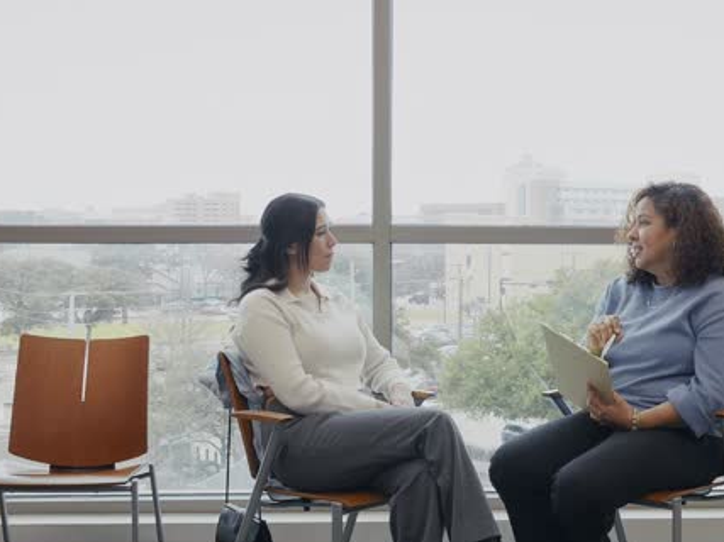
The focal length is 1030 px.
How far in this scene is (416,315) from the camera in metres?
3.65

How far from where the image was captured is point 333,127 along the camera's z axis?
3671 mm

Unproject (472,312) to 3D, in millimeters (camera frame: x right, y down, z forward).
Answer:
(391, 147, 3650)

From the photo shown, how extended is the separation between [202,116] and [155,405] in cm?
103

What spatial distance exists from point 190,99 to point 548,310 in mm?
1465

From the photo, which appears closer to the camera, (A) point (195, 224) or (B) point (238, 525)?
(B) point (238, 525)

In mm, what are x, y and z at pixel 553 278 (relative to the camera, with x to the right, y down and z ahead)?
(679, 27, 3626)

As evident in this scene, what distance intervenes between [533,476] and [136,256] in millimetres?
1628

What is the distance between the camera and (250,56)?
3704mm

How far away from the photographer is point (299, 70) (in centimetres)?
369

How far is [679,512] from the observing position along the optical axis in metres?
2.70

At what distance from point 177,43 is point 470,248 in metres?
1.25

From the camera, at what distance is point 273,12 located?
370 centimetres

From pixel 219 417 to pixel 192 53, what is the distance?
1.28m

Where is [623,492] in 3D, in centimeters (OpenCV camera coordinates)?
(70, 60, 272)

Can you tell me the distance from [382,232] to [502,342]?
58cm

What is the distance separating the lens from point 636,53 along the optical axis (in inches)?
142

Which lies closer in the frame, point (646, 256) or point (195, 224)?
point (646, 256)

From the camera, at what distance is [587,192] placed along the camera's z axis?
142 inches

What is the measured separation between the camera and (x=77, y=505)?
369 cm

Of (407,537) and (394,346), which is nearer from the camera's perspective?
(407,537)
